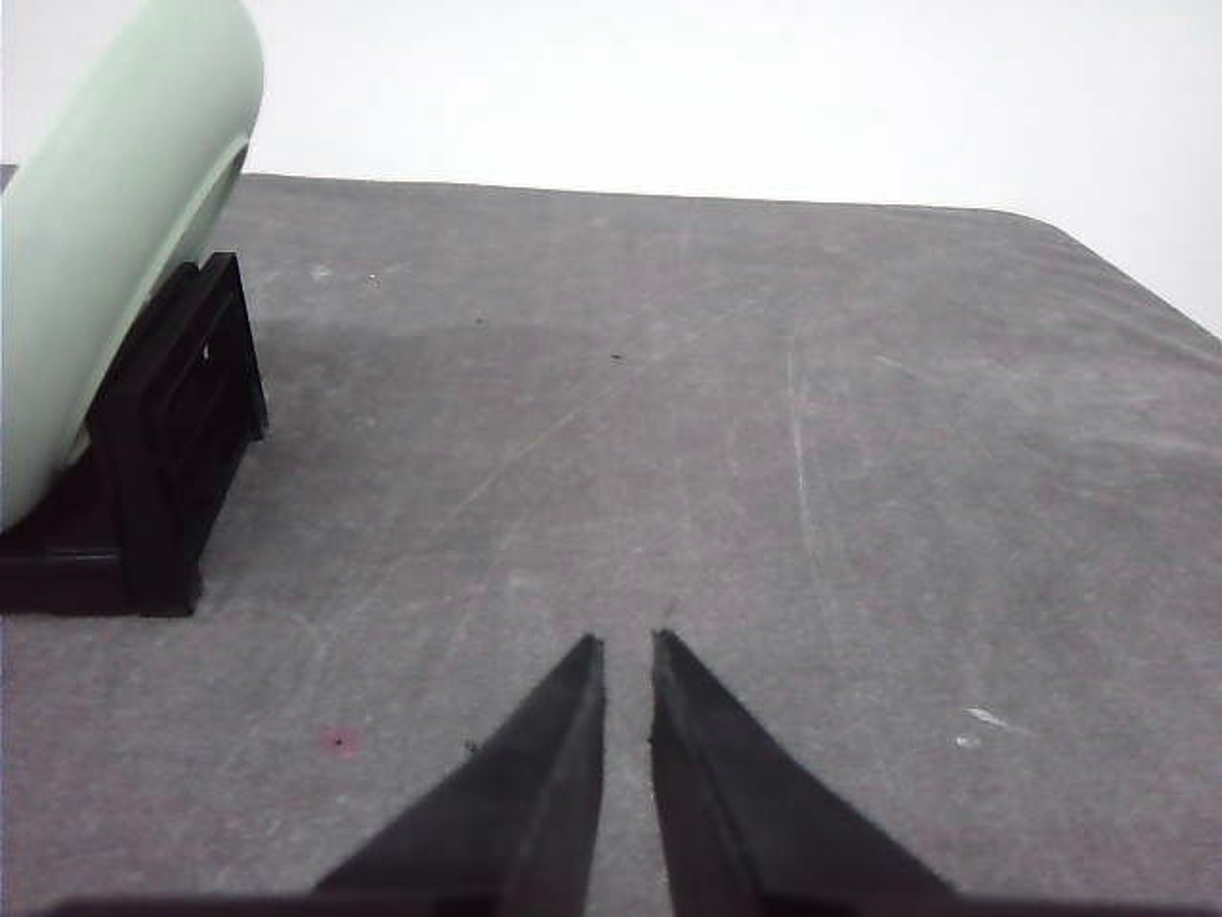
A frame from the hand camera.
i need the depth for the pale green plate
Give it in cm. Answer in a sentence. The camera's distance to the pale green plate comes out to 20.5 centimetres.
